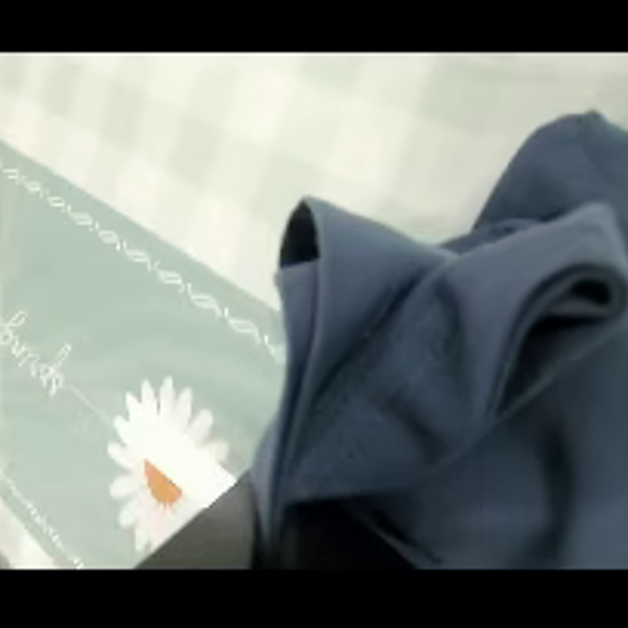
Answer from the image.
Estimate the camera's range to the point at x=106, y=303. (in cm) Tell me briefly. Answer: About 50.1cm.
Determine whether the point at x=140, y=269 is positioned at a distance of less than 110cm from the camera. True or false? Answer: true
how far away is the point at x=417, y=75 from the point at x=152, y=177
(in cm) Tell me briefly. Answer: They're about 19.9cm apart.
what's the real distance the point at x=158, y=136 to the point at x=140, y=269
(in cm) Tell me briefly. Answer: roughly 8.9cm
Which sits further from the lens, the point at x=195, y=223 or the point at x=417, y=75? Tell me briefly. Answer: It's the point at x=195, y=223.
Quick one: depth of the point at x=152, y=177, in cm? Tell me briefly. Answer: Somewhere near 47.1cm.
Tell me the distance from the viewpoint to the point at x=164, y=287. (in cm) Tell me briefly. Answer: It's about 46.2cm away.
